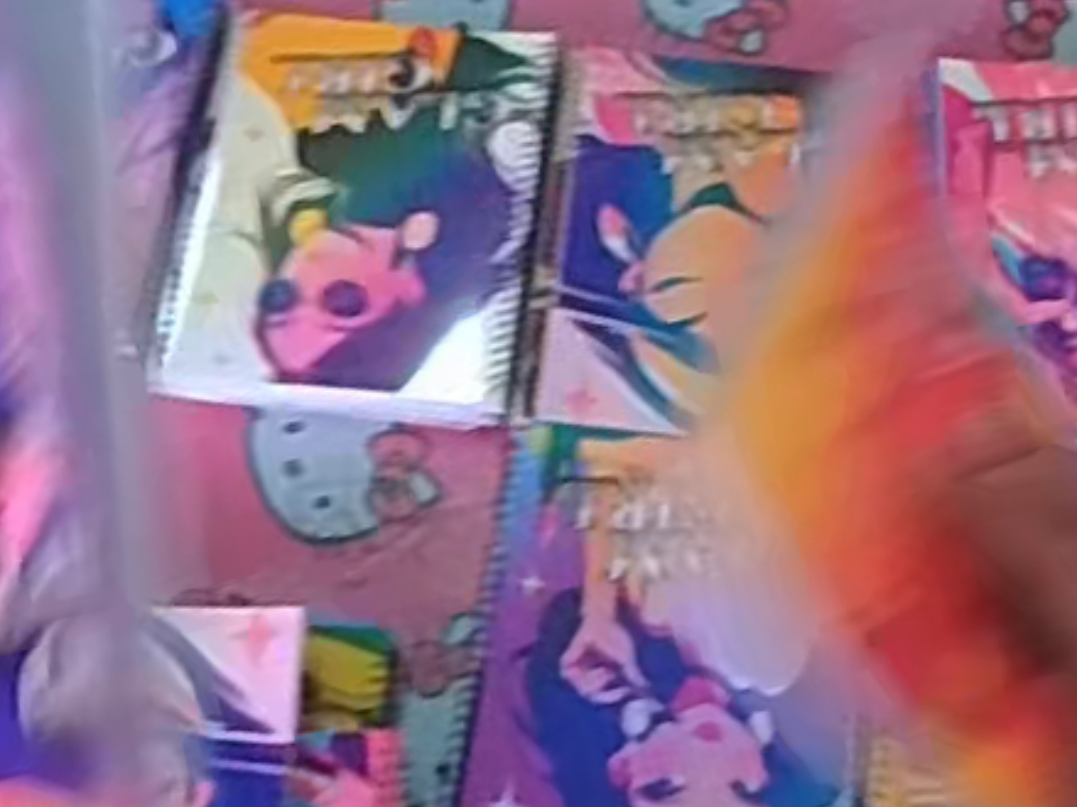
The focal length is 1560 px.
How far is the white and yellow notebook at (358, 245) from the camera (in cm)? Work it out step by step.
Edges: (381, 21), (337, 415)
Actual size ≈ 17.9 cm
Size in the image = √((381 − 337)² + (415 − 21)²) = 396 px
Distance = focal length × actual size / size in the image = 1560 × 17.9 / 396 = 70.5 cm
